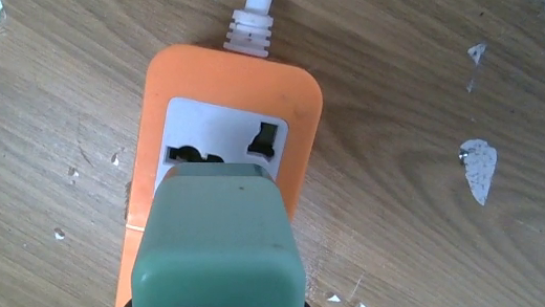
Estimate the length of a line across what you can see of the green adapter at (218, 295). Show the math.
Actual span ≈ 2.8 cm
Endpoints: (133, 295), (304, 295)
Apparent span = 304 − 133 = 171 px
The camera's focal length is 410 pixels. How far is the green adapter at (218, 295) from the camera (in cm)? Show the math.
Distance from the camera = focal length × actual span / apparent span = 410 × 2.8 / 171 = 6.7 cm
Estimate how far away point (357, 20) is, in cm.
12.8
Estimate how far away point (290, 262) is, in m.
0.066
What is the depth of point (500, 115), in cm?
13.0
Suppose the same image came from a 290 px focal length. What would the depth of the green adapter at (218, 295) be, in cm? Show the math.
Distance from the camera = focal length × actual span / apparent span = 290 × 2.8 / 171 = 4.7 cm
